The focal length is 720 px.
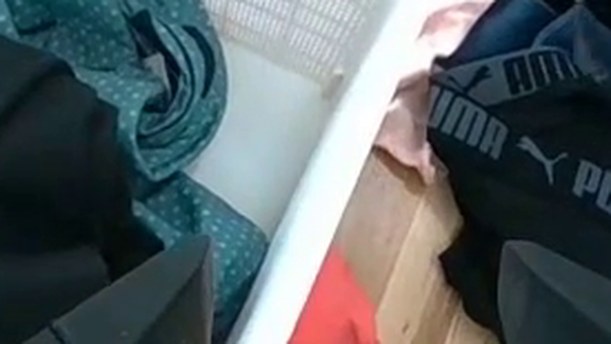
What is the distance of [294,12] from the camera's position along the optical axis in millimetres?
419

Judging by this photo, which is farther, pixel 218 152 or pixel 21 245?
pixel 218 152

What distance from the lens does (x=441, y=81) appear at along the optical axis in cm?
46.0

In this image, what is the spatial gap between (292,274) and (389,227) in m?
0.234

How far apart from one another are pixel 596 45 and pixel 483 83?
0.283ft

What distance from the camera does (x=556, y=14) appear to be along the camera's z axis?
49.7 cm

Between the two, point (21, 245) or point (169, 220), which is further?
point (169, 220)

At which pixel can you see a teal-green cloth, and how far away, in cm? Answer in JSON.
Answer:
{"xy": [101, 29], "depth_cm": 41.1}

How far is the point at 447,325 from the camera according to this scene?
442mm

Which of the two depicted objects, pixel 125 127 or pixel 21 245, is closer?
pixel 21 245

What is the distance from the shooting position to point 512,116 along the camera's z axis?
1.516 feet

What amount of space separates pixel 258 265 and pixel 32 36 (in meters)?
0.198

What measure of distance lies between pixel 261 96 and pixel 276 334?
10.67 inches

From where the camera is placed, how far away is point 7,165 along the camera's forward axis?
0.835 ft

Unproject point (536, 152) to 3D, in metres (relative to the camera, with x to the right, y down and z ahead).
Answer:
(0.145, -0.013, 0.454)

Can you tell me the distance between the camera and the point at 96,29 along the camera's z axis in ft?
1.354

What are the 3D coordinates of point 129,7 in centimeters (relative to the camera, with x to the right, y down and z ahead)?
(-10.0, -9.3, 40.5)

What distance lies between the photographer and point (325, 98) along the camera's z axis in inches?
18.49
